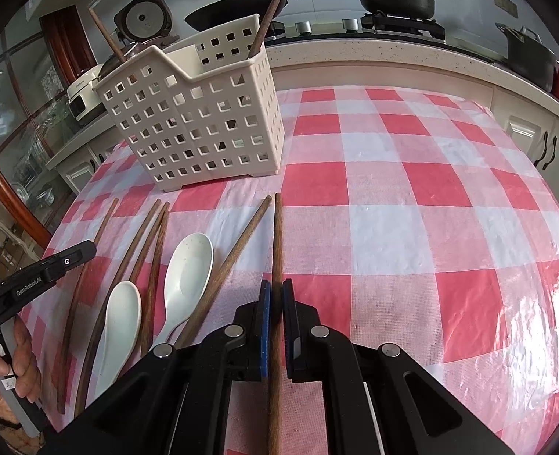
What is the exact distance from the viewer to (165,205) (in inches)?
8.36

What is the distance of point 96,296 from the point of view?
0.531 feet

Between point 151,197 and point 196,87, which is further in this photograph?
point 151,197

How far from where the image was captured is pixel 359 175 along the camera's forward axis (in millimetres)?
186

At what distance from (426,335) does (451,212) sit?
0.10m

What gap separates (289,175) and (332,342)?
0.528 ft

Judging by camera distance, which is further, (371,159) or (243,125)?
(371,159)

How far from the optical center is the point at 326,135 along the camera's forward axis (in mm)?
239

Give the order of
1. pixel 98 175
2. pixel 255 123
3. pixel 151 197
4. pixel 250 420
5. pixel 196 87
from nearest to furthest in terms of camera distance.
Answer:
pixel 250 420
pixel 196 87
pixel 255 123
pixel 151 197
pixel 98 175

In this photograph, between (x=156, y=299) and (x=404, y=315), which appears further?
(x=156, y=299)

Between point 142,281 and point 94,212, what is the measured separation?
214 millimetres

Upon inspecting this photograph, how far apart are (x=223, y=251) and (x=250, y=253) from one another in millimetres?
22

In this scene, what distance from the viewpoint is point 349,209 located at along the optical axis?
0.16 m

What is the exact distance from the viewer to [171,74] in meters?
0.13

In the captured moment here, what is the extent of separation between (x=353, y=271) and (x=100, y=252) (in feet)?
0.86

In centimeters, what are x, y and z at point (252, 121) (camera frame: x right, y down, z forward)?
(-2.1, -8.4, 16.5)

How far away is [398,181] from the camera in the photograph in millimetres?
172

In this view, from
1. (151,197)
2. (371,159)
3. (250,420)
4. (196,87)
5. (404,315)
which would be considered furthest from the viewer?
(151,197)

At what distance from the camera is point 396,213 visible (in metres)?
0.15

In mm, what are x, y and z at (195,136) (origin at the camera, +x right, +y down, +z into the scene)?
(-72, -79, 177)

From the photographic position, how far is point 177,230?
19.0 cm

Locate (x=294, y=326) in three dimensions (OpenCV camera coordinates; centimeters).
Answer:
(0.6, 3.6, 7.7)

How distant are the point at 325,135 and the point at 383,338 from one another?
0.21m
